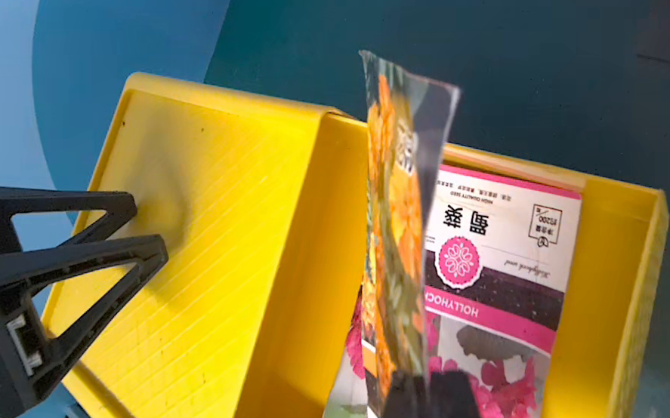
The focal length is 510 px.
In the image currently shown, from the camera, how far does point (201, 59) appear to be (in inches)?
30.44

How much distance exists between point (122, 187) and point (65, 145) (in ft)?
1.313

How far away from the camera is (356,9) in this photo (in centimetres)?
56.6

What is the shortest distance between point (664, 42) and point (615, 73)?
0.040m

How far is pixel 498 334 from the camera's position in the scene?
0.242 meters

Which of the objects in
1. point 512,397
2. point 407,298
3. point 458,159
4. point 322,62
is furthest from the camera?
point 322,62

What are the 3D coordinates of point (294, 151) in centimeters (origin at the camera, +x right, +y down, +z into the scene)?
(-1.8, -2.8, 25.7)

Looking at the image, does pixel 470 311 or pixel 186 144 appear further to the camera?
pixel 186 144

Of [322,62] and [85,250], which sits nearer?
[85,250]

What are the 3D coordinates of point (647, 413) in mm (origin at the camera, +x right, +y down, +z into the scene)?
(203, 122, 323)

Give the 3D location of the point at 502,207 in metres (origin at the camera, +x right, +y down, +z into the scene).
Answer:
(0.084, -0.002, 0.245)

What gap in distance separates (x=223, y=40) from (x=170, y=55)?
78 mm

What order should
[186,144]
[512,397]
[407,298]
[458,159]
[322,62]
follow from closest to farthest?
[407,298] < [512,397] < [458,159] < [186,144] < [322,62]

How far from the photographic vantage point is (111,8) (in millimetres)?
688

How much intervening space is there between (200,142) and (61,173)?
1.559 feet

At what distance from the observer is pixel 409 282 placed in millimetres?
103

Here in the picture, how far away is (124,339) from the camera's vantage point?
324mm

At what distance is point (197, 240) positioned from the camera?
298mm

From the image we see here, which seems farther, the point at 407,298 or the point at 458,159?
the point at 458,159

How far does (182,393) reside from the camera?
0.921 feet

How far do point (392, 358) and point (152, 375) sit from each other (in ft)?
0.720

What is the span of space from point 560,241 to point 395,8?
37.3 cm

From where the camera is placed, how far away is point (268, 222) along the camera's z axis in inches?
10.29
